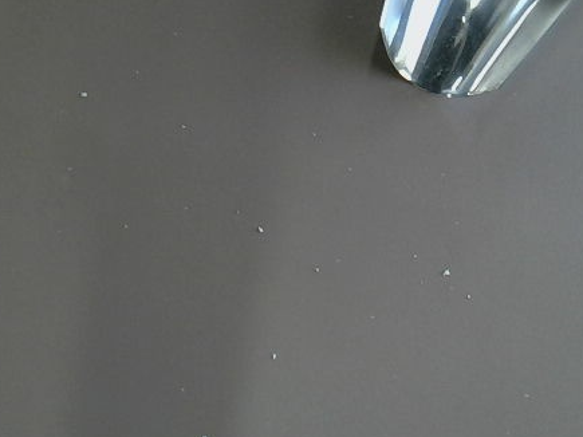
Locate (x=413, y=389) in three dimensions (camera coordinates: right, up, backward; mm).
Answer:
(67, -93, -333)

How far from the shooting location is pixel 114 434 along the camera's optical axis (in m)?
0.344

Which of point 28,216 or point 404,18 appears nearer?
point 404,18

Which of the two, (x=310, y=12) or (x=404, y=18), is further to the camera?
(x=310, y=12)

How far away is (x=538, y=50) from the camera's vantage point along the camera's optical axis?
32.3 cm

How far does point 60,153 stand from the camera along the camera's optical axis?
341 millimetres

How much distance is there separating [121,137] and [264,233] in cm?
9.2

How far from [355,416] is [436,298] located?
0.257ft

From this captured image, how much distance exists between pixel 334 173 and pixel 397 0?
0.092 m

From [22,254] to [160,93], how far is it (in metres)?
0.115

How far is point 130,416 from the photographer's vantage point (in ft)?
1.127

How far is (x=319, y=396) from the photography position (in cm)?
33.6

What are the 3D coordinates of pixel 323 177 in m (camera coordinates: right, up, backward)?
(0.017, 0.022, -0.333)

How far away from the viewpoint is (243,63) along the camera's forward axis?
33.4 centimetres

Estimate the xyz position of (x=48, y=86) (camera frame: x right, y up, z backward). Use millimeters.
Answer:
(-129, 70, -341)

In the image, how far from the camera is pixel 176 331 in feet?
1.117

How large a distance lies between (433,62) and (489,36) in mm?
29

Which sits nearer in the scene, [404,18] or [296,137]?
[404,18]

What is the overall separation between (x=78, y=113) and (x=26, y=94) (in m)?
0.030

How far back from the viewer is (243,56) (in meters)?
0.334

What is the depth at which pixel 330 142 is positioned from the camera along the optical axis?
0.332 metres
